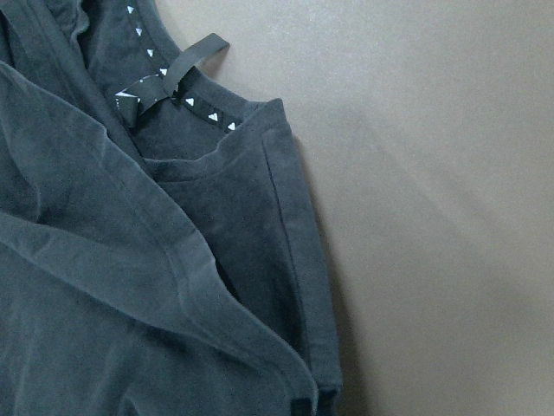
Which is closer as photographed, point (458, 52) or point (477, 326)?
point (477, 326)

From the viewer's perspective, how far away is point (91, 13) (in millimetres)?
294

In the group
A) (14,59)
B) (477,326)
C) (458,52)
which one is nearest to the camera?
(477,326)

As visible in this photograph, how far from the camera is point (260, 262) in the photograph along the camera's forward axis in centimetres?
23.5

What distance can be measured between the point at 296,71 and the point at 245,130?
0.163ft

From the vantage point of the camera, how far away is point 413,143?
0.741ft

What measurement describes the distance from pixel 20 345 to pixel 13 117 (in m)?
0.144

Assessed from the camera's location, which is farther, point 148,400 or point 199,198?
point 199,198

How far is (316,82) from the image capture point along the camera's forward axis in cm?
24.7

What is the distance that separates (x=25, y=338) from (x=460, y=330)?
250mm

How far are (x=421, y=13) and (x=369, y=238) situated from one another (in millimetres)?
136

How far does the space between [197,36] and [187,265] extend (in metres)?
0.161

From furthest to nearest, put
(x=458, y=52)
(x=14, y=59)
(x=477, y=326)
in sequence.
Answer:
(x=14, y=59) → (x=458, y=52) → (x=477, y=326)

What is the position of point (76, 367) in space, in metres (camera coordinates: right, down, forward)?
(-0.115, 0.092, 0.228)

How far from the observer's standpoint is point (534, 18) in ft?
0.708

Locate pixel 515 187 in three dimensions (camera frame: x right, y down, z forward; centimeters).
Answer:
(12.3, -1.0, 20.8)

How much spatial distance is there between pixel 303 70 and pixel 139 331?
0.597 feet

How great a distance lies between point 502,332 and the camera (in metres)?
0.201

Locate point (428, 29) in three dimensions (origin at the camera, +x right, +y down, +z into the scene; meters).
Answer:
(0.087, -0.103, 0.232)

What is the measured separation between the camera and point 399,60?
0.769 feet

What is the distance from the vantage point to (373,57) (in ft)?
0.785

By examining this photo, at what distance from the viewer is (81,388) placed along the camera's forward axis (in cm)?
22.5
